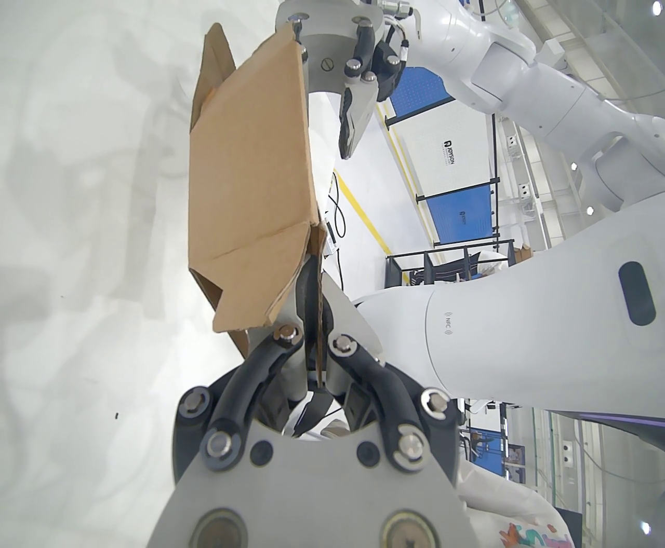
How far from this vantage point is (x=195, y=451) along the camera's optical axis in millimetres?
60

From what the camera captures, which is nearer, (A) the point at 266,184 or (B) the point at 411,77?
(A) the point at 266,184

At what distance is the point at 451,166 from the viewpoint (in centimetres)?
317.4

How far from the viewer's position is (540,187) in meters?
4.35

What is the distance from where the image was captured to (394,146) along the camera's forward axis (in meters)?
3.19

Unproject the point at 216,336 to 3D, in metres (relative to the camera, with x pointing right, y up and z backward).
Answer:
(-0.112, -0.064, -0.273)

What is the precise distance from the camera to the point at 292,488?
0.05 meters

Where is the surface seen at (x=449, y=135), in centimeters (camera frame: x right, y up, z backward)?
(157.9, 172.0, -291.7)

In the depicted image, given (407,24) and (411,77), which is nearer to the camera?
(407,24)

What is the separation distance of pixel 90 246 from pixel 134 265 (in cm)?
3.4

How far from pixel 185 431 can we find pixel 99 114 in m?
0.26

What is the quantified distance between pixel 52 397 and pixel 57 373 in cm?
1.6

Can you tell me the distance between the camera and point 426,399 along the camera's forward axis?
7.2 centimetres

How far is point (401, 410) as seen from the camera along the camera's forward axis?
0.215ft

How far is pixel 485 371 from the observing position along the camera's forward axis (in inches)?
14.37

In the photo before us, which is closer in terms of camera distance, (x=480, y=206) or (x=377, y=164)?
(x=377, y=164)

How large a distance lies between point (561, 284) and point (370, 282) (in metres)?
1.90
